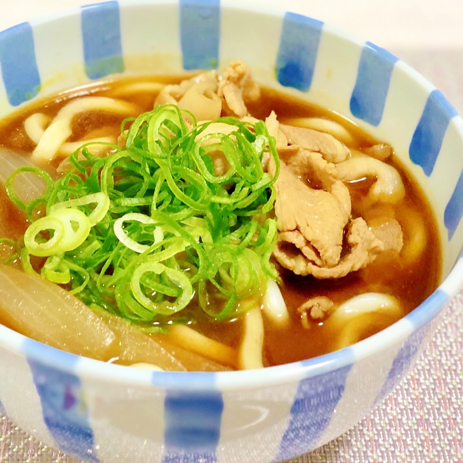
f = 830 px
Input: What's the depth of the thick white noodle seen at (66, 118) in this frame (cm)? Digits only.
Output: 32.1
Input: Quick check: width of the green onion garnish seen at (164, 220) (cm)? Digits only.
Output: 8.0
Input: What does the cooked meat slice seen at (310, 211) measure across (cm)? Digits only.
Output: 2.5
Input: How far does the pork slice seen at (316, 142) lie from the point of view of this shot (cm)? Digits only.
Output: 30.0
